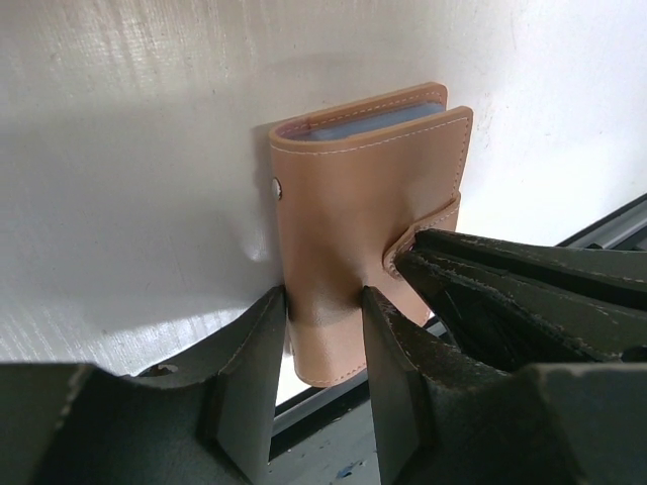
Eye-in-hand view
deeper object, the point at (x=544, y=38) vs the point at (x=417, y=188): the point at (x=544, y=38)
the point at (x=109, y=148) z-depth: 95 mm
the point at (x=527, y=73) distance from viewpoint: 173 mm
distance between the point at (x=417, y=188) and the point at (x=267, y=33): 70 mm
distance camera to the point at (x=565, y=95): 199 mm
